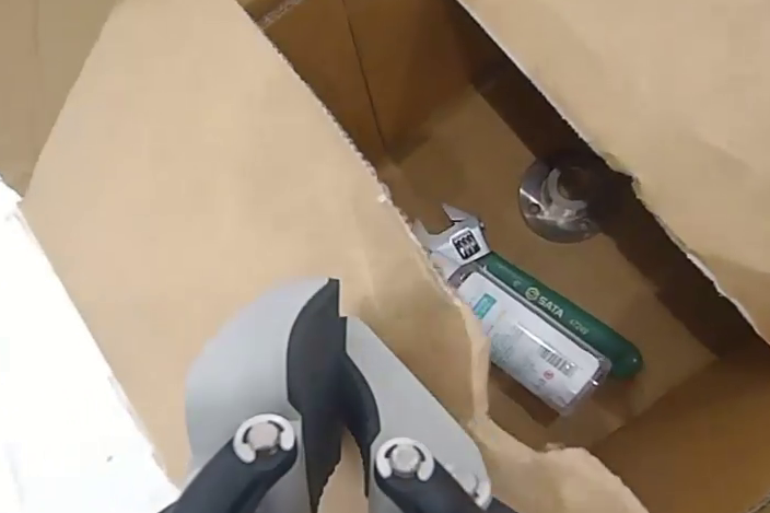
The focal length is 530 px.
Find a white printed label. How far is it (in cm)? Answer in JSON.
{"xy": [532, 349], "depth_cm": 27.6}
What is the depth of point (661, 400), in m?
0.290
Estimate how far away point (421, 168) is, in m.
0.335
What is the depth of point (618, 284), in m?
0.305
